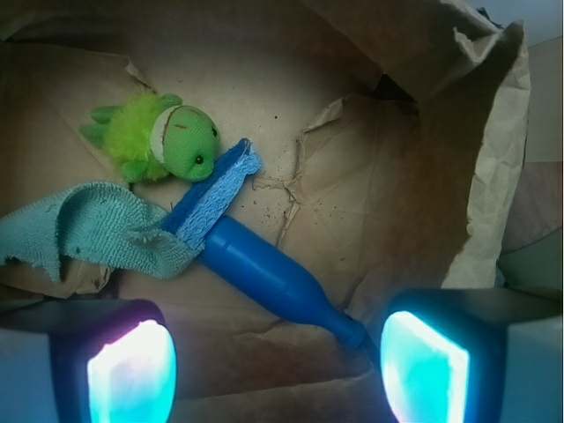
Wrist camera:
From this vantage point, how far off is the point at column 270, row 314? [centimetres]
20.1 centimetres
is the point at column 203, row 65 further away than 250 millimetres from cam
No
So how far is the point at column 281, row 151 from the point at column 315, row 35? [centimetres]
7.0 centimetres
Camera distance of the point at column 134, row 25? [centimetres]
16.4 centimetres
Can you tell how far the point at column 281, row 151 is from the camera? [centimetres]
18.7 centimetres
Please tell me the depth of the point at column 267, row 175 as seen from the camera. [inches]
7.4 inches
